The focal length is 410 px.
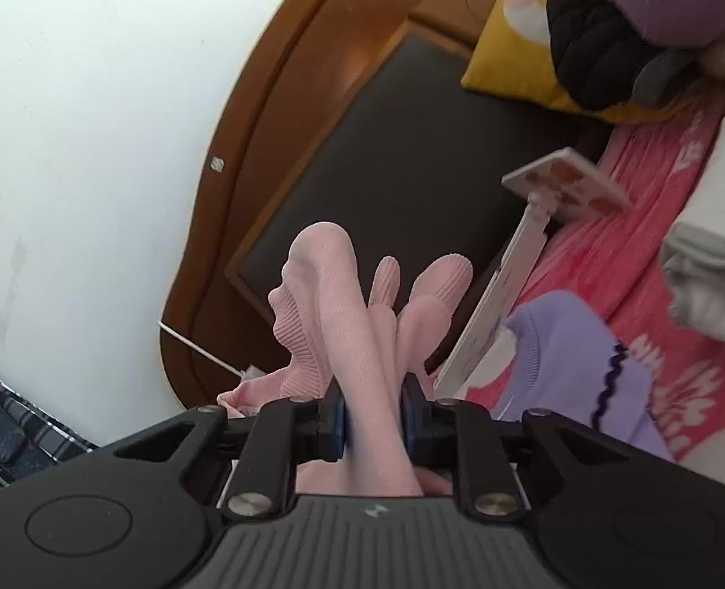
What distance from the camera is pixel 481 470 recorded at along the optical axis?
0.218ft

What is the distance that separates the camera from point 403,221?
2.120ft

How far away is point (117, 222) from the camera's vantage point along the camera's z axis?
786 millimetres

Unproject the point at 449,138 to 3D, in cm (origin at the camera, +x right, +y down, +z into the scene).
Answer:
(13.3, -24.0, 61.0)

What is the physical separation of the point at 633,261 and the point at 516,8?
16.40 inches

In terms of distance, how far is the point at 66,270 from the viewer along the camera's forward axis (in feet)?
2.650

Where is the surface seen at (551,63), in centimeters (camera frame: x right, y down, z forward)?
(25.6, -31.2, 46.7)

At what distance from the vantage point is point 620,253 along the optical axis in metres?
0.382

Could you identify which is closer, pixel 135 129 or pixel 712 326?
pixel 712 326

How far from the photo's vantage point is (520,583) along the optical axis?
0.041m

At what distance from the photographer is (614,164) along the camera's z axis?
472 millimetres

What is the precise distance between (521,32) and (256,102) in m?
0.483

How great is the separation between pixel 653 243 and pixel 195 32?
877 millimetres

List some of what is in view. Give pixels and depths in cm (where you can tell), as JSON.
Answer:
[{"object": "wooden headboard", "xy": [288, 118], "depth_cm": 72.9}, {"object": "pink ribbed garment", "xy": [373, 354], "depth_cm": 11.6}, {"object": "pink floral bedspread", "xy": [655, 264]}, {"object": "white wall", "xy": [69, 101], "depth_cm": 71.5}, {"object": "white calendar-like card", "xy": [565, 185], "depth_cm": 46.3}, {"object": "yellow cushion", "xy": [508, 39], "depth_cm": 50.1}]

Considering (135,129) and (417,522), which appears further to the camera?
(135,129)

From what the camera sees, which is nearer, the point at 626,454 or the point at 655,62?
the point at 626,454

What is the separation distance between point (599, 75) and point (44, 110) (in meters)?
1.109

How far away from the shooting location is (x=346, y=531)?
53mm
